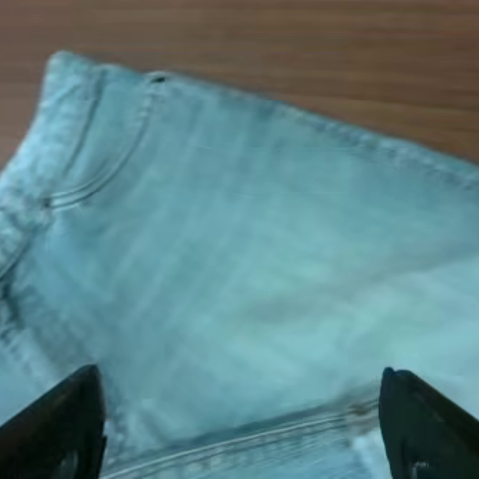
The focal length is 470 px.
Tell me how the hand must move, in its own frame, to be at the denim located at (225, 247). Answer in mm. 17mm to the left, 62mm down and 178mm forward.
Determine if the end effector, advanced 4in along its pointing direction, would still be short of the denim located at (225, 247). Yes.
